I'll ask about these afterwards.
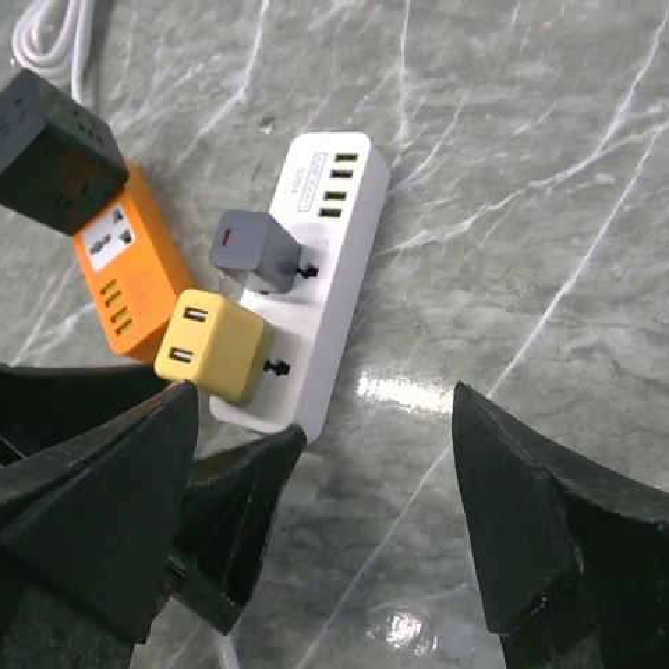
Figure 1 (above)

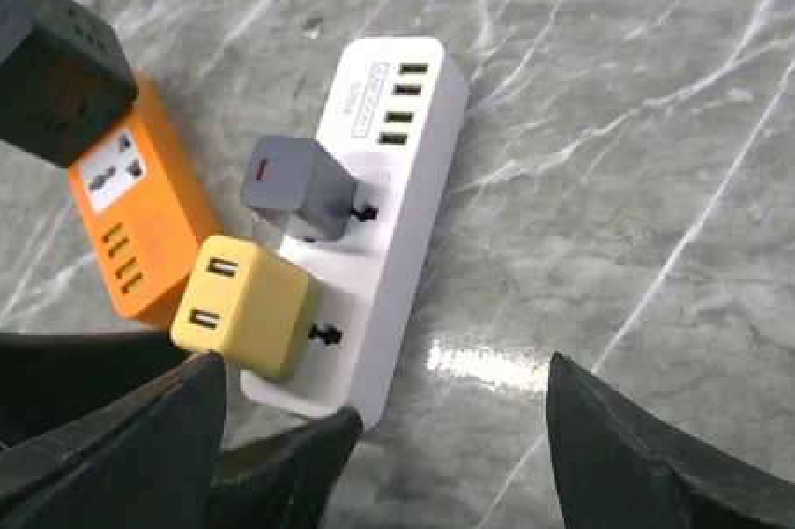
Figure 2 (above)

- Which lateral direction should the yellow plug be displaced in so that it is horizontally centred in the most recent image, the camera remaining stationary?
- Right
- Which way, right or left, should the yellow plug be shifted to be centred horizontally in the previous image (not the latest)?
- Right
